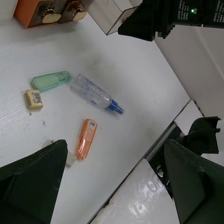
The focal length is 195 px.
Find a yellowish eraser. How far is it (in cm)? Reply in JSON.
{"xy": [34, 98], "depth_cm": 32.9}
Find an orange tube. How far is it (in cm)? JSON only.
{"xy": [86, 139], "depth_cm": 37.1}
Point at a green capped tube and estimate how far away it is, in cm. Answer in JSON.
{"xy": [51, 81], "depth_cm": 36.5}
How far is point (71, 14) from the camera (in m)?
0.43
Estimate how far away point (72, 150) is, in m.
0.36
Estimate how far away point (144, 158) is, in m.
0.48
